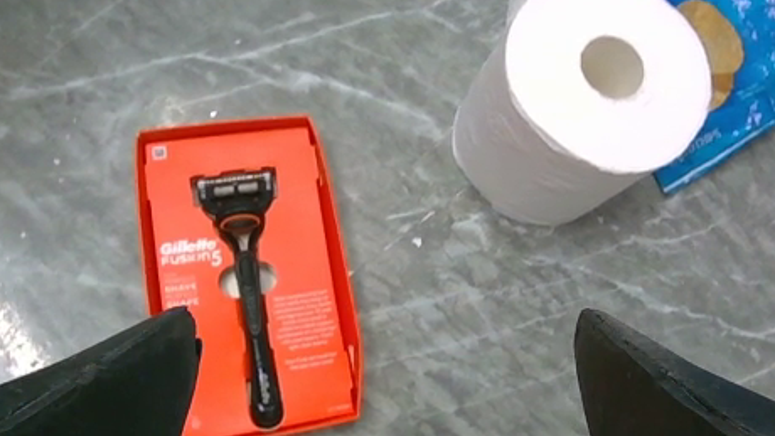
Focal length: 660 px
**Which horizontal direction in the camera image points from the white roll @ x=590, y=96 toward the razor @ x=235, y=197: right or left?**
left

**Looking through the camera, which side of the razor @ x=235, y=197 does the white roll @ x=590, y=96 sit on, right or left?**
right

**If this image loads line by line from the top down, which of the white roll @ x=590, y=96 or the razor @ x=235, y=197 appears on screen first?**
the white roll

